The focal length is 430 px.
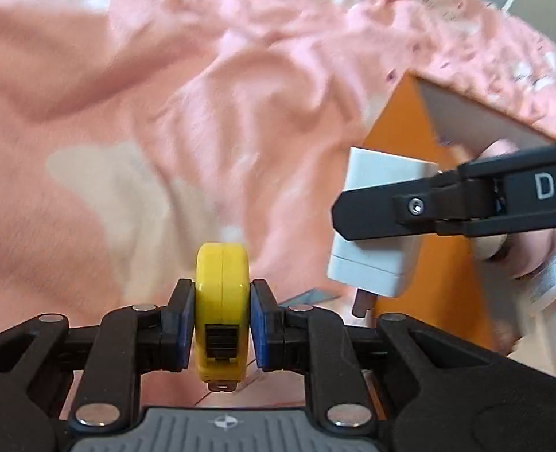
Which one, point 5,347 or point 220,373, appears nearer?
point 5,347

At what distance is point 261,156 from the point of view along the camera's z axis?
0.327m

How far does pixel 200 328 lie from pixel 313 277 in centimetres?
17.3

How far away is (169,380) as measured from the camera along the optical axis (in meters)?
0.220

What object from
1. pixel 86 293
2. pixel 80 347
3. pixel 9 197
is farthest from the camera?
pixel 86 293

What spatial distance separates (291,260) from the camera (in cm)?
30.5

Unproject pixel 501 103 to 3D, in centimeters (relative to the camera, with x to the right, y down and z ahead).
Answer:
(38.2, -19.4, 62.9)

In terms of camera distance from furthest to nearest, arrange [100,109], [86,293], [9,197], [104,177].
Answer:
[100,109] → [104,177] → [86,293] → [9,197]

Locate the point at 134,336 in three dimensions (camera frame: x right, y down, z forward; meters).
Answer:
(-0.031, 0.025, 0.088)

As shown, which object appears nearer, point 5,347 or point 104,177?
point 5,347

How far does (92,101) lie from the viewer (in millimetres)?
279

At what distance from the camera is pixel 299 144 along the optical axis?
0.358 metres

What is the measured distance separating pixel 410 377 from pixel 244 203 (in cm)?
24.1

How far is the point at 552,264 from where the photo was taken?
35.7 cm

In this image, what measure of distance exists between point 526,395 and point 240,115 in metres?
0.298

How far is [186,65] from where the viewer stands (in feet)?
1.113

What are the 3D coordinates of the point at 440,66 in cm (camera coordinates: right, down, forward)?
(25.6, -23.5, 59.1)

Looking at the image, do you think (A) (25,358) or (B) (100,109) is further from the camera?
(B) (100,109)

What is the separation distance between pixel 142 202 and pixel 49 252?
84mm

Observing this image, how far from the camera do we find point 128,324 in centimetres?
9.2

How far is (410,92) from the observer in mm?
326

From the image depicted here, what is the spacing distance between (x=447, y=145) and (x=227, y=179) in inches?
9.01

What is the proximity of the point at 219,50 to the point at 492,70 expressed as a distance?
598 mm
